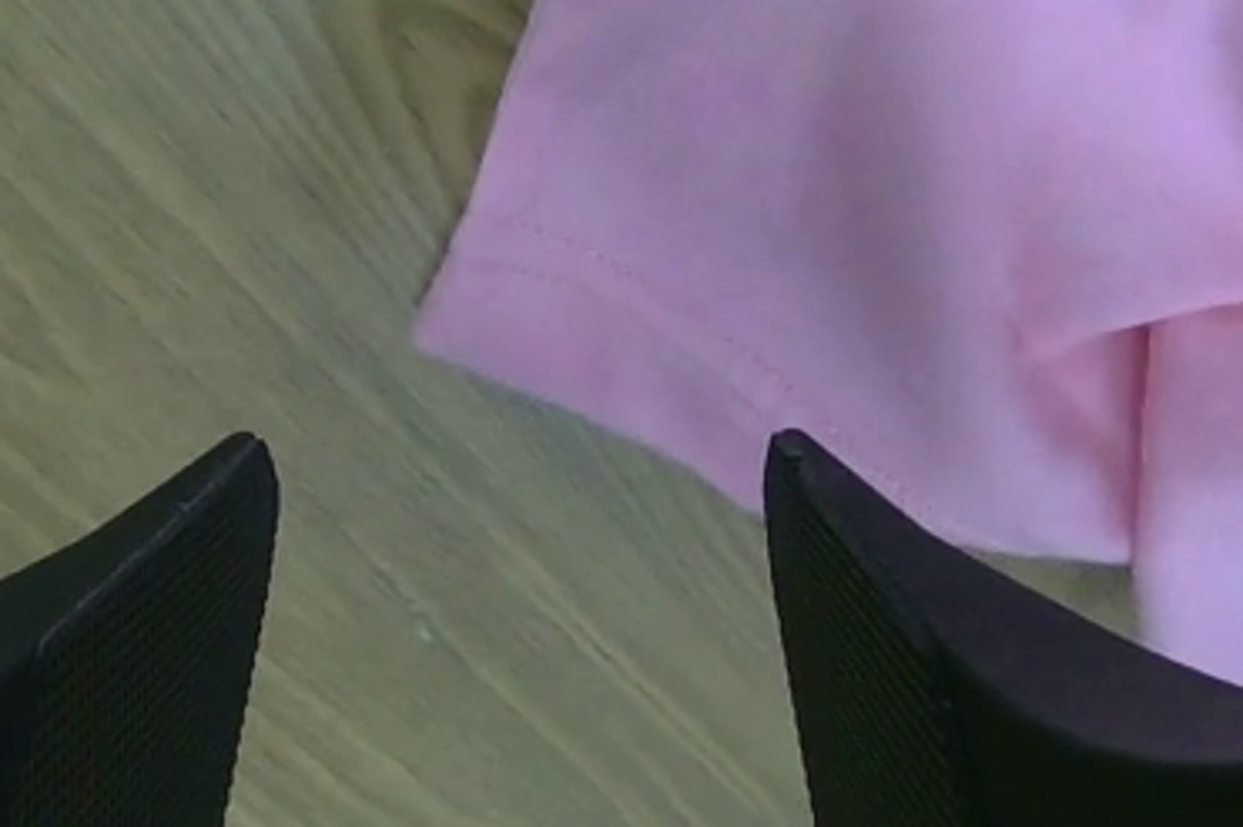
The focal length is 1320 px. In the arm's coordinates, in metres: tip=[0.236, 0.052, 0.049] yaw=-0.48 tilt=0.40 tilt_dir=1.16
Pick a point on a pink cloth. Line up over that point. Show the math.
Pink cloth: at (1067, 92)
Spot straight below the gripper: (527, 318)
Offset right in the picture ≈ 0.068 m
Offset up in the picture ≈ 0.032 m
Picture right, in the arm's axes = (cos(yaw), sin(yaw)) = (cos(-0.48), sin(-0.48)) = (0.887, -0.462)
Picture up, in the arm's axes = (-sin(yaw), cos(yaw)) = (0.462, 0.887)
Move = offset right × picture right + offset up × picture up = 0.068 × (0.887, -0.462) + 0.032 × (0.462, 0.887) = (0.075, -0.003) m
New position = tip + move = (0.236, 0.052) + (0.075, -0.003) = (0.311, 0.049) m
Distance to move = √(0.075² + (-0.003)²) = 0.075 m
Already lined up (within 0.02 m)? 0.075 ≥ 0.02, so no
